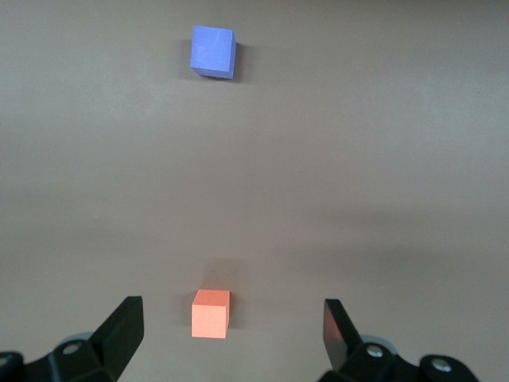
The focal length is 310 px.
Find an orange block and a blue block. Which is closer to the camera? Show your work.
Orange block: pixel (211, 304), depth ≈ 53.6 cm
Blue block: pixel (215, 44), depth ≈ 45.1 cm
Comparison: 45.1 < 53.6
Answer: blue block
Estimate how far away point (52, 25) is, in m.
0.509
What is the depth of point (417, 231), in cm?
55.7
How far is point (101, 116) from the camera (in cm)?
53.1
